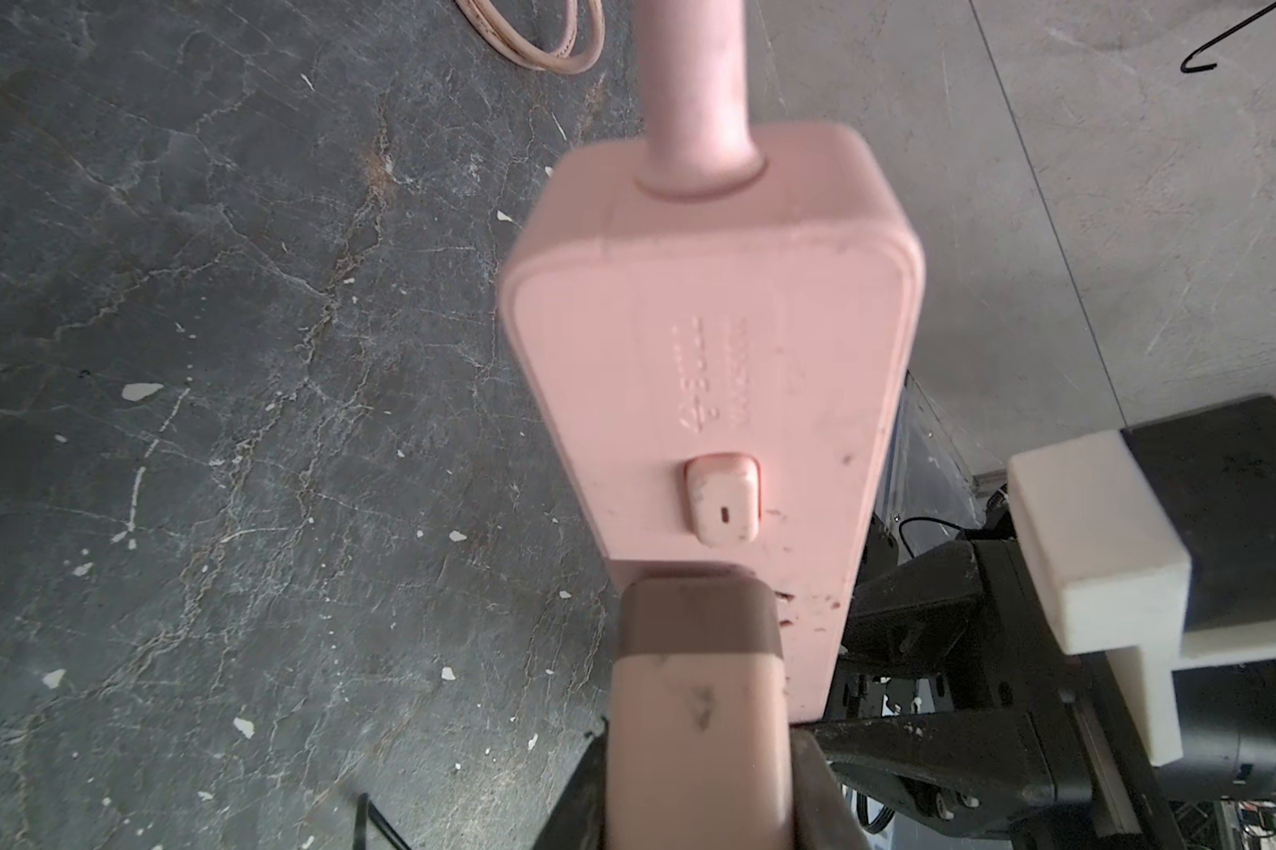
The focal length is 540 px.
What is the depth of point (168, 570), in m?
0.162
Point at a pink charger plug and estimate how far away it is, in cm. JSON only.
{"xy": [700, 800], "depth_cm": 7.0}
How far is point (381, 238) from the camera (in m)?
0.225
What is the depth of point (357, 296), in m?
0.214
